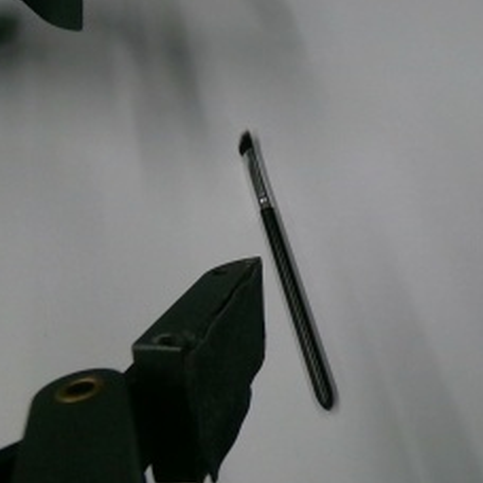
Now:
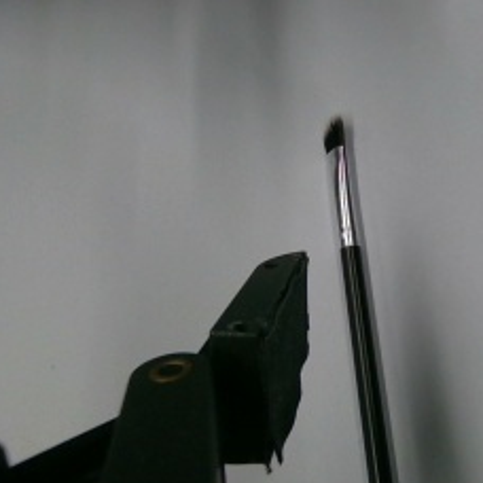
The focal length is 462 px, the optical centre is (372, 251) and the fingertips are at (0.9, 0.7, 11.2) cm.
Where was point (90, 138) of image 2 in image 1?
[58, 174]
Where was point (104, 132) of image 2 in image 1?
[69, 168]
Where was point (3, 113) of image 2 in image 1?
out of view
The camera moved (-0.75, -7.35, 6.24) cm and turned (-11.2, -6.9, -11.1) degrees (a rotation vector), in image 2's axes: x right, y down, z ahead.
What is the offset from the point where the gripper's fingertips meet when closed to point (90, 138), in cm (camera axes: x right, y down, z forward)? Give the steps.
Same point in image 1: (58, 174)
Lens distortion: small
With the camera's turn undone = (58, 174) rotated by (11.2, 6.9, 11.1) degrees = (145, 31)
Shift in y = 31 - 138 = -107 px
Pixels from centre = 31 - 251 = -220 px
Depth = (focal length · move down - pixels from centre · move ahead) / shift = (462 · (-7.35) - (-220) · 6.24) / (-107) = (-3395.7 - (-1372.8)) / (-107) = -2022.9 / (-107) = 18.9 cm
Right of the camera = (x - centre x) · depth / focal length = (90 - 372) · 18.9 / 462 = -11.5 cm
Down from the camera = (y - centre y) · depth / focal length = (138 - 251) · 18.9 / 462 = -4.6 cm
Offset = (right, down, depth) - fingertips = (-11.5, -4.6, 18.9) - (0.9, 0.7, 11.2) = (-12.4, -5.3, 7.7) cm
Between the fingers? no
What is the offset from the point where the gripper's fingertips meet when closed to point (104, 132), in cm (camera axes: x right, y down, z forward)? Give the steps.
Same point in image 1: (69, 168)
Lens distortion: small
With the camera's turn undone = (69, 168) rotated by (11.2, 6.9, 11.1) degrees = (156, 27)
Shift in y = 27 - 132 = -105 px
Pixels from centre = 27 - 251 = -224 px
Depth = (focal length · move down - pixels from centre · move ahead) / shift = (462 · (-7.35) - (-224) · 6.24) / (-105) = (-3395.7 - (-1397.76)) / (-105) = -1997.94 / (-105) = 19.0 cm
Right of the camera = (x - centre x) · depth / focal length = (104 - 372) · 19.0 / 462 = -11.0 cm
Down from the camera = (y - centre y) · depth / focal length = (132 - 251) · 19.0 / 462 = -4.9 cm
Offset = (right, down, depth) - fingertips = (-11.0, -4.9, 19.0) - (0.9, 0.7, 11.2) = (-11.9, -5.6, 7.8) cm
Between the fingers? no
